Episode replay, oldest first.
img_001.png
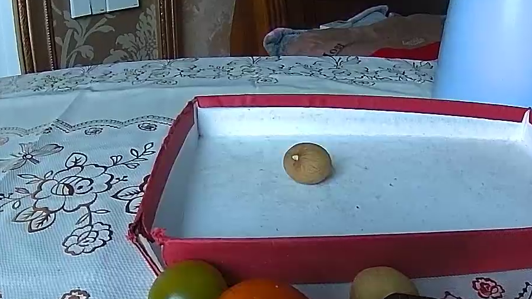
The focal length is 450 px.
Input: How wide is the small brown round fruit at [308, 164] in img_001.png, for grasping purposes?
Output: That'd be about 3.3 centimetres.
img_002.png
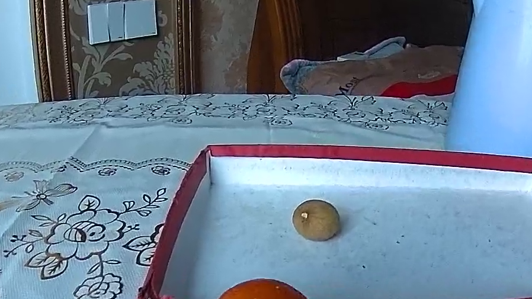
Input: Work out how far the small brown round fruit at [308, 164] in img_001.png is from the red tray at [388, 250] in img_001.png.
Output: It's about 10.4 centimetres.
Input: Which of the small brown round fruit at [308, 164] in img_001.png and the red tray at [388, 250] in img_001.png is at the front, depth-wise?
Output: Looks like the red tray.
